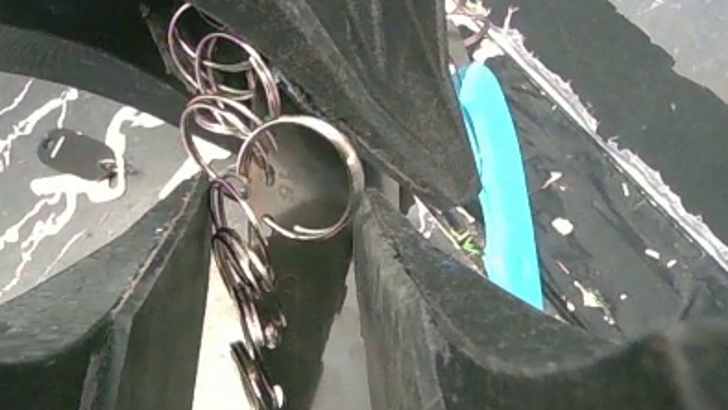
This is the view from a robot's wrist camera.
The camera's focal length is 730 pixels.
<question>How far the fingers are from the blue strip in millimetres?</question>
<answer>86</answer>
